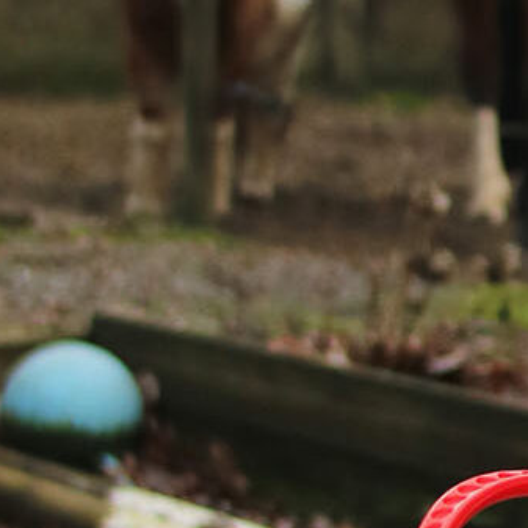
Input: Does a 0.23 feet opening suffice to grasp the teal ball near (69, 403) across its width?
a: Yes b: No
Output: b
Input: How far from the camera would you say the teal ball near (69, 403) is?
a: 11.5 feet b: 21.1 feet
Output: a
